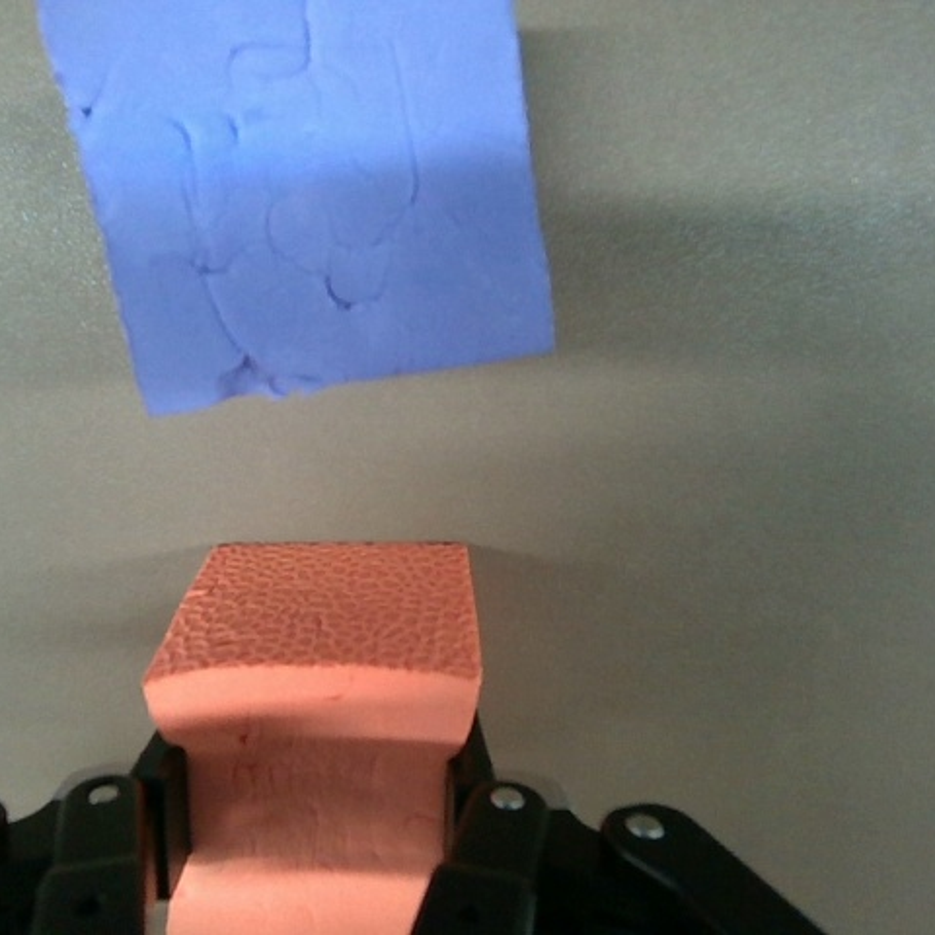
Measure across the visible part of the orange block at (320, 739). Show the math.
Real size ≈ 5.2 cm
Endpoints: (168, 739), (464, 739)
Apparent size = 464 − 168 = 296 px
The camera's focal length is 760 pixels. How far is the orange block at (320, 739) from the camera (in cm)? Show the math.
Depth = focal length × real size / apparent size = 760 × 5.2 / 296 = 13.4 cm
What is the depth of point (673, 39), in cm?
14.6
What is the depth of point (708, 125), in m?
0.150
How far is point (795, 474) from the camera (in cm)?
17.0
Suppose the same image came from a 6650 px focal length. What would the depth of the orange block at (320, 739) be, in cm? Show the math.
Depth = focal length × real size / apparent size = 6650 × 5.2 / 296 = 116.8 cm
